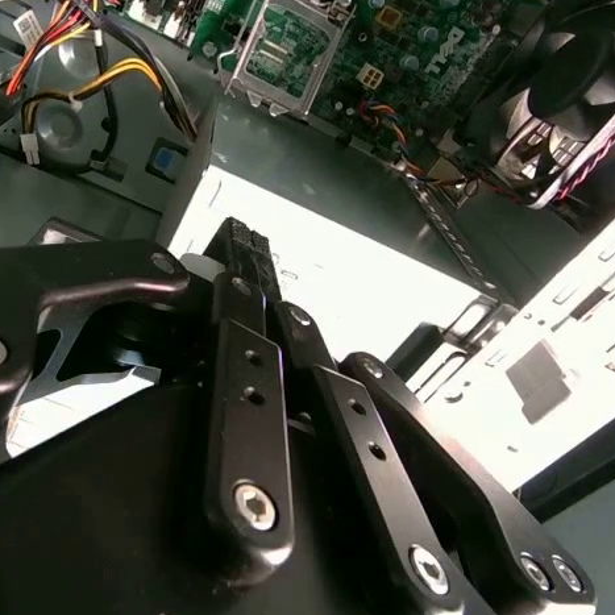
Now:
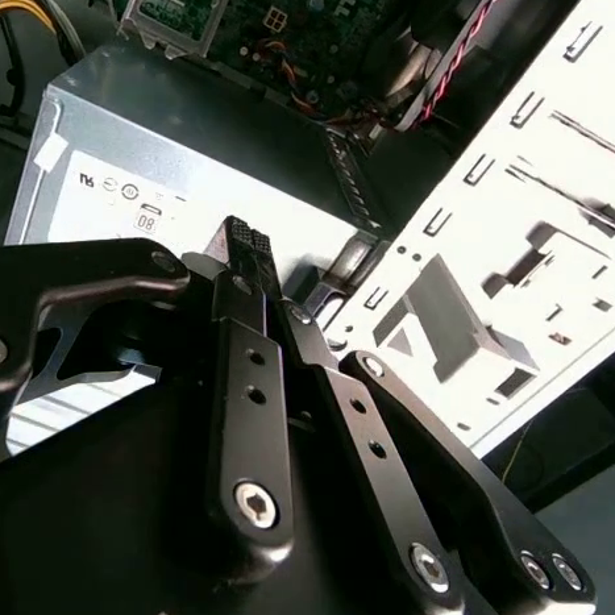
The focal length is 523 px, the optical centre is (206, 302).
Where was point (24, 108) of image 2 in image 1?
[114, 153]
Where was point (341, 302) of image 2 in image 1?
[463, 360]
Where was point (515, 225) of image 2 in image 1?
hidden
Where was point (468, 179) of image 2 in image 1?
[601, 256]
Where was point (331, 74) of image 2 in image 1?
[420, 127]
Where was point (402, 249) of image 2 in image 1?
[528, 315]
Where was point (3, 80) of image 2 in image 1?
[97, 128]
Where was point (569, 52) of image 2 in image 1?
out of view
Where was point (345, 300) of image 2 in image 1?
[467, 359]
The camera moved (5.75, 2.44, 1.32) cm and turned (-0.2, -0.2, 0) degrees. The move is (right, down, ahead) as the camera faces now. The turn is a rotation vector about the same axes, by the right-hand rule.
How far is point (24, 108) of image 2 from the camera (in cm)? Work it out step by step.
Same point in image 1: (114, 153)
Lens distortion: small
Corrected for the turn = (114, 153) rotated by (0.2, 0.2, 0) degrees = (116, 151)
Parallax in x = 116 − 24 = 92 px
Pixels from centre = 116 − 206 = -90 px
Depth = (focal length × move right − pixels from centre × move ahead) ÷ parallax = (523 × 5.75 − (-90) × 1.32) ÷ 92 = (3007.25 − (-118.8)) ÷ 92 = 3126.05 ÷ 92 = 34.0 cm
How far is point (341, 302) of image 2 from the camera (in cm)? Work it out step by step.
Same point in image 1: (463, 360)
Lens distortion: small
Corrected for the turn = (463, 360) rotated by (0.2, 0.2, 0) degrees = (465, 358)
Parallax in x = 465 − 341 = 124 px
Pixels from centre = 465 − 206 = 259 px
Depth = (focal length × move right − pixels from centre × move ahead) ÷ parallax = (523 × 5.75 − 259 × 1.32) ÷ 124 = (3007.25 − 341.88) ÷ 124 = 2665.37 ÷ 124 = 21.5 cm
